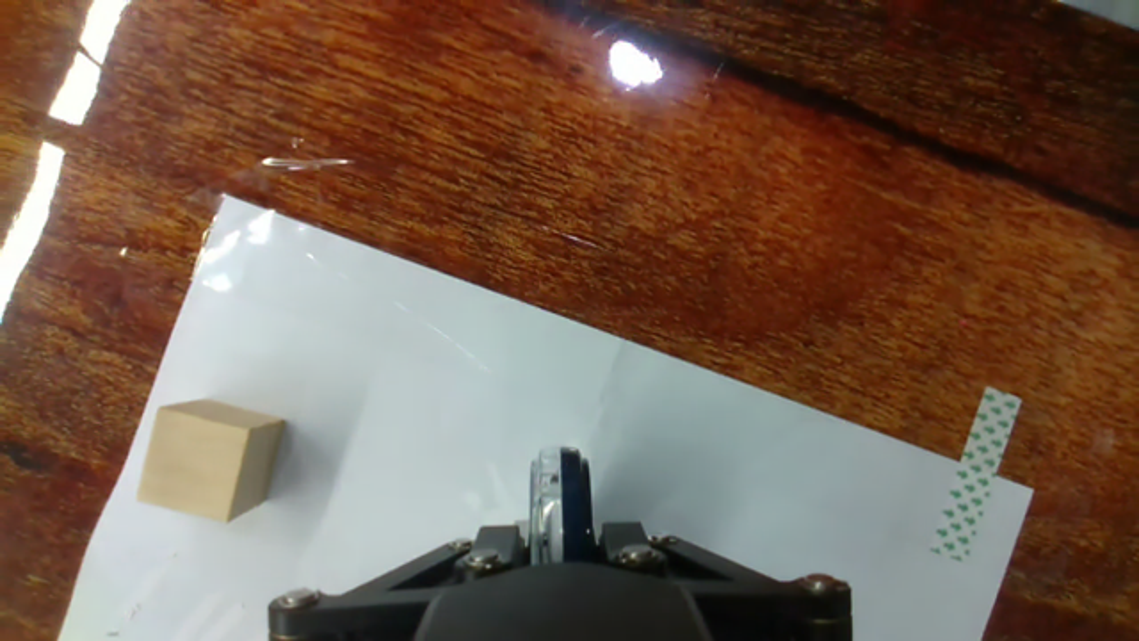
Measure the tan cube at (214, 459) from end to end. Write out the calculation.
Actual size ≈ 4.0 cm
Edges: (149, 444), (272, 474)
Size in the image = sqrt((272 - 149)^2 + (474 - 444)^2) = 127 px
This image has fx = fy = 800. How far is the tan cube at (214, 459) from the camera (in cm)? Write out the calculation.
Depth = focal length * actual size / size in the image = 800 * 4.0 / 127 = 25.2 cm
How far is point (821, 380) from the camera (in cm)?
28.0
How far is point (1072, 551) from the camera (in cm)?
27.8
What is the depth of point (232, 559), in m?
0.28
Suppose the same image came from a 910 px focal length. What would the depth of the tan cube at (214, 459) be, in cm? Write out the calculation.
Depth = focal length * actual size / size in the image = 910 * 4.0 / 127 = 28.7 cm
